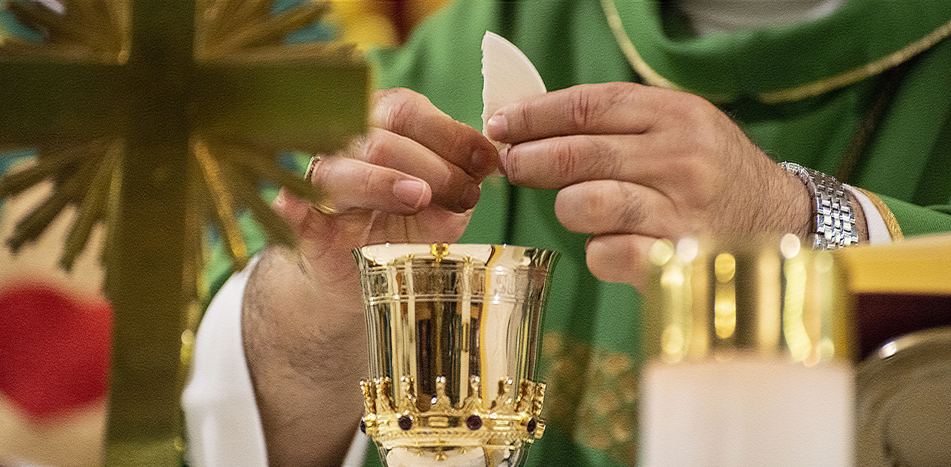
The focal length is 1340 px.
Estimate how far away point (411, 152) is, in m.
0.596
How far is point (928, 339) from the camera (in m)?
0.405
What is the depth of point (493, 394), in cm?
48.5
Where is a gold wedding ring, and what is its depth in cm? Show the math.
Position in the image: (307, 178)
Opposite edges: (310, 158), (327, 214)
Span in the image = √((327 − 310)² + (214 − 158)²) = 59 px
Physical span ≈ 2.2 cm
Distance from the camera = focal length × physical span / span in the image = 1340 × 2.2 / 59 = 50.0 cm
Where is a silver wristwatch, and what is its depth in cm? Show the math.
Position in the image: (827, 208)
Opposite edges: (795, 163), (846, 245)
Span in the image = √((846 − 795)² + (245 − 163)²) = 97 px
Physical span ≈ 5.0 cm
Distance from the camera = focal length × physical span / span in the image = 1340 × 5.0 / 97 = 69.1 cm
